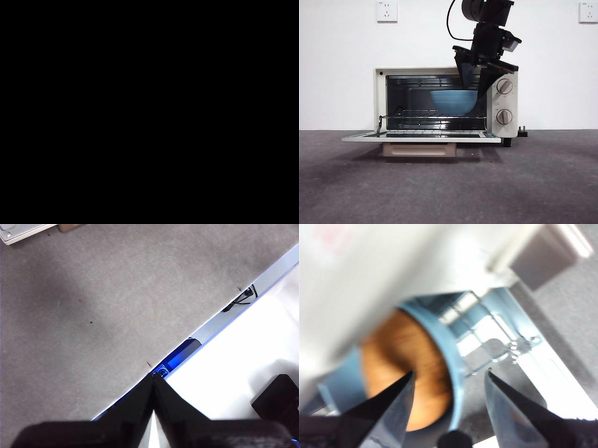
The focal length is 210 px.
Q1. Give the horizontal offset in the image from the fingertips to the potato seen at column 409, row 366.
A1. Probably 29 millimeters to the left.

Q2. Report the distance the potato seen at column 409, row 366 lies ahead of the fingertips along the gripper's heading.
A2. 9 millimeters forward.

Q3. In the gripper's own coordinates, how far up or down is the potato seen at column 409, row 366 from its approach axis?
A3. 2 millimeters up.

